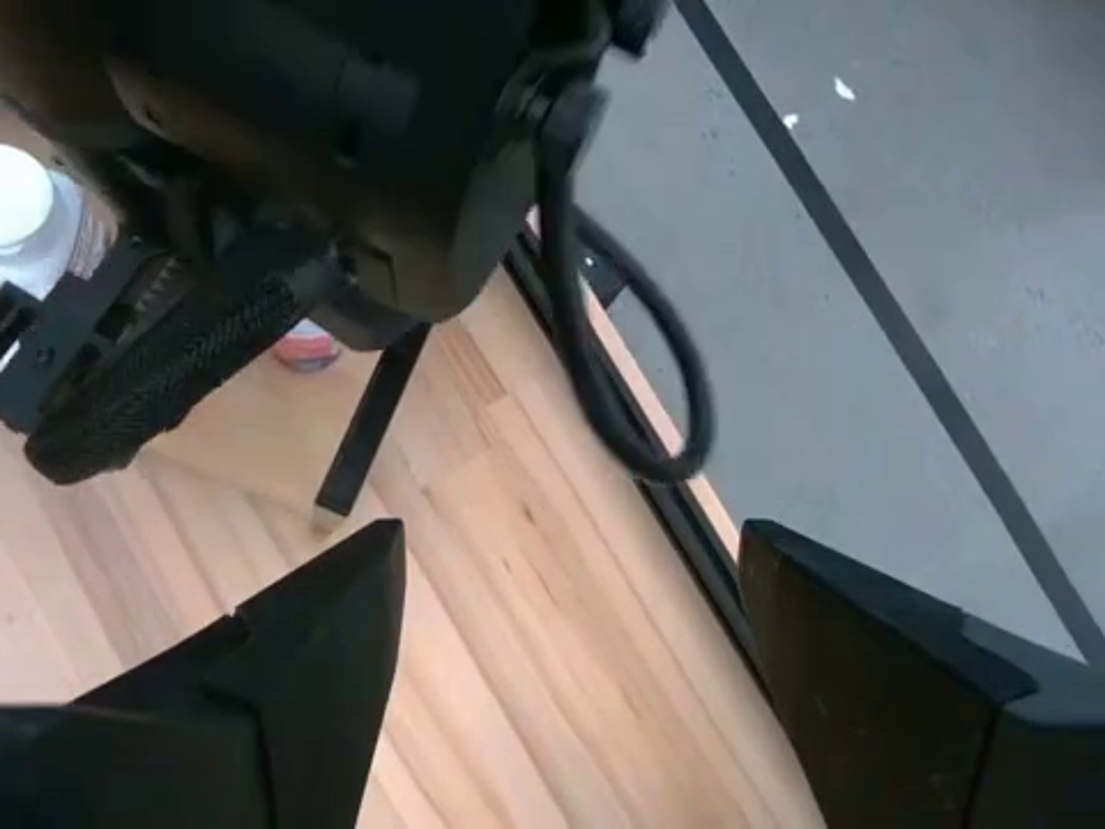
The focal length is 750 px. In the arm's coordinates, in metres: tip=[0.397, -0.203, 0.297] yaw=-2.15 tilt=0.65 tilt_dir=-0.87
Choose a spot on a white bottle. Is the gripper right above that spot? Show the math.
White bottle: at (12, 210)
Spot straight below the gripper: (407, 597)
Error right in the picture ~ -0.156 m
Error up in the picture ~ 0.127 m
Picture right, in the arm's axes = (cos(yaw), sin(yaw)) = (cos(-2.15), sin(-2.15)) = (-0.547, -0.837)
Picture up, in the arm's axes = (-sin(yaw), cos(yaw)) = (0.837, -0.547)
Move = error right * picture right + error up * picture up = -0.156 * (-0.547, -0.837) + 0.127 * (0.837, -0.547) = (0.192, 0.061) m
Target = tip + move = (0.397, -0.203) + (0.192, 0.061) = (0.589, -0.142) m
Distance to move = sqrt(0.192**2 + 0.061**2) = 0.201 m
Lined up (within 0.02 m)? 0.201 >= 0.02, so no
